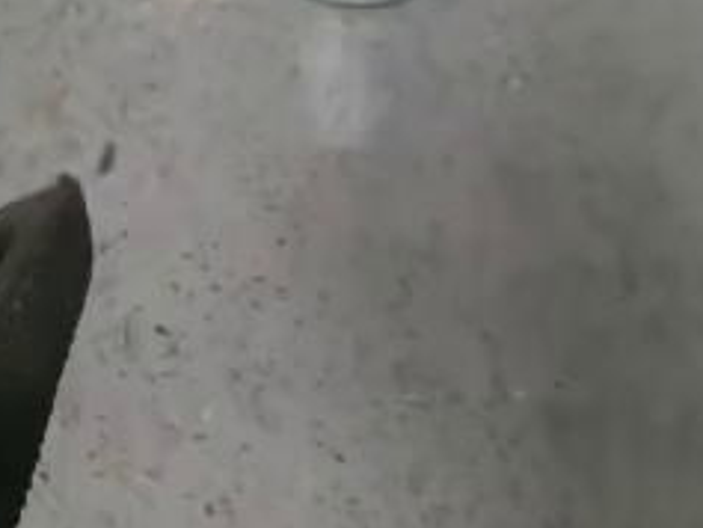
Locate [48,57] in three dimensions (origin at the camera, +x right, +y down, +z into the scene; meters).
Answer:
(-0.097, -0.066, 0.311)

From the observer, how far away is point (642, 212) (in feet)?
0.984

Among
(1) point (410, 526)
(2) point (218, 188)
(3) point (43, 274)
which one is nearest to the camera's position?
(3) point (43, 274)

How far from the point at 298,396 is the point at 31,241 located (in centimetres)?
18.6

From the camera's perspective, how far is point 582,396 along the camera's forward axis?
0.936ft

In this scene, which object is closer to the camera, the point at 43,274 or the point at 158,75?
the point at 43,274

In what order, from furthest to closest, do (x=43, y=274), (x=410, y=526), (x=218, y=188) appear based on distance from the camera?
(x=218, y=188), (x=410, y=526), (x=43, y=274)

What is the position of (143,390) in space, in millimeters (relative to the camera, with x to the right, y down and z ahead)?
(-61, 37, 285)

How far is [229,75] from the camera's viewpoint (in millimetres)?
310

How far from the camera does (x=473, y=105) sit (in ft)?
1.010

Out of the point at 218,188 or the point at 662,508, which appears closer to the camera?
the point at 662,508

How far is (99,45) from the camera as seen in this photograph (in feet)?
1.022

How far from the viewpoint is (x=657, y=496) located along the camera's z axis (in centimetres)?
27.8

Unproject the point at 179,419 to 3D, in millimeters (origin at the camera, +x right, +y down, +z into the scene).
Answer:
(-50, 46, 283)

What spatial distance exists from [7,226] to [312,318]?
0.614 feet

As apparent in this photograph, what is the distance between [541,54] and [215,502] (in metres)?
0.173

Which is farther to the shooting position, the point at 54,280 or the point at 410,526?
the point at 410,526

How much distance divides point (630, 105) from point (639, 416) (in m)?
0.099

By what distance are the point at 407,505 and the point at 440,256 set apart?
7.5 centimetres

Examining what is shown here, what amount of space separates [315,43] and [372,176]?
4.9 cm

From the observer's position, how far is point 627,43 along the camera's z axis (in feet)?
1.028

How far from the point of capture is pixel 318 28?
1.030ft

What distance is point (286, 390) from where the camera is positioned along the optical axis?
286 millimetres
